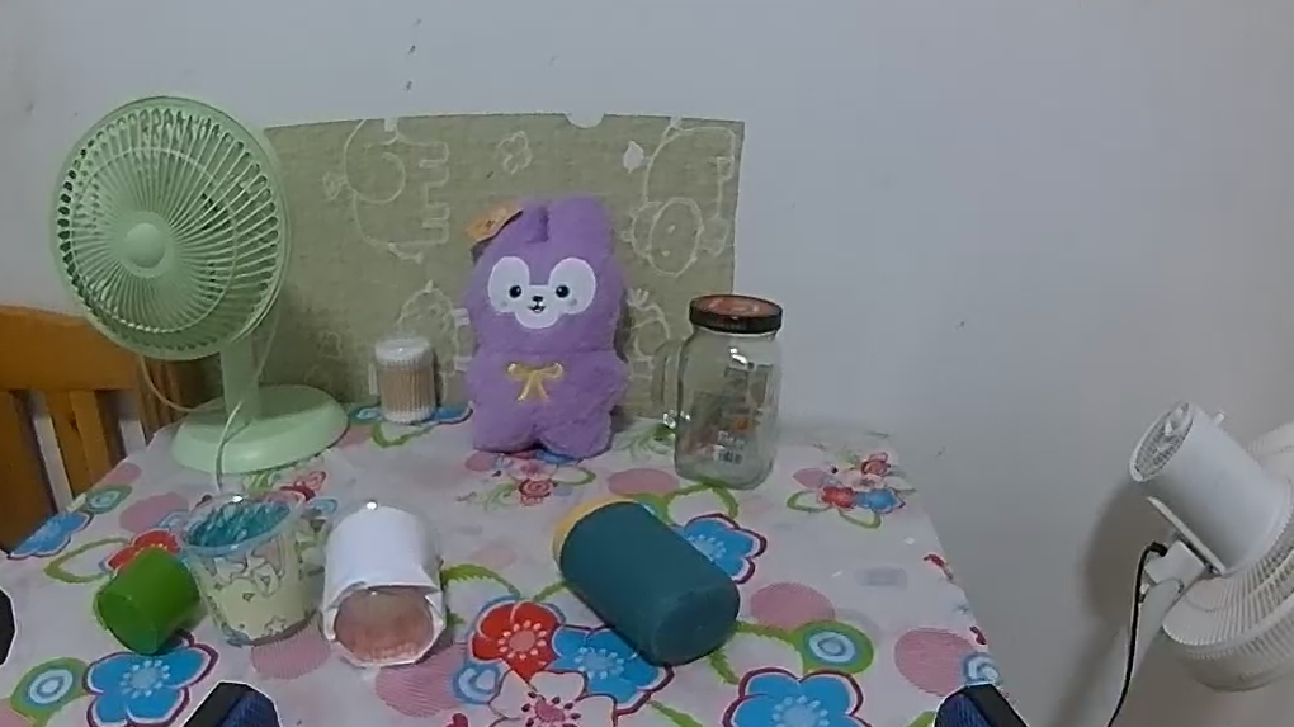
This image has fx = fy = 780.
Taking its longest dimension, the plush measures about 22 cm.
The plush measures 12 cm across.
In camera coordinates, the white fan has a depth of 51 cm.
